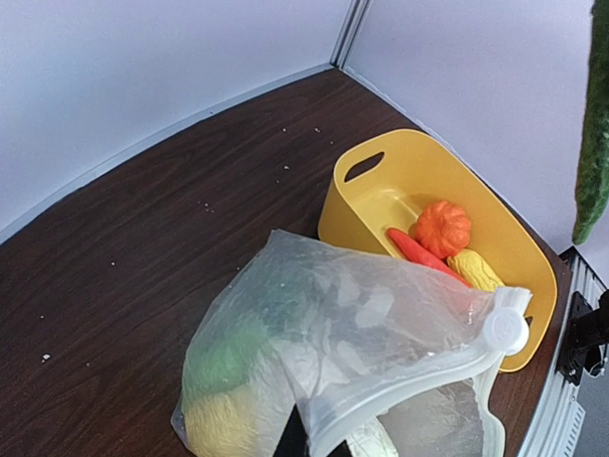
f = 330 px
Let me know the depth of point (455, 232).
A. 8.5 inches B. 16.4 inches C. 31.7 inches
B. 16.4 inches
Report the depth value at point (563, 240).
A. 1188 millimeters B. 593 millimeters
B. 593 millimeters
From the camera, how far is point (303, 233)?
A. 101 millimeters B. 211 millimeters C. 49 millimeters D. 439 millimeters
D. 439 millimeters
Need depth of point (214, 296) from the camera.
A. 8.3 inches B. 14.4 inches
B. 14.4 inches
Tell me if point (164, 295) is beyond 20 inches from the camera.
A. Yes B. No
B. No
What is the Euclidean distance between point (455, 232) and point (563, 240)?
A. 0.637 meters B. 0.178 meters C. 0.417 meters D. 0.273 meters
C. 0.417 meters
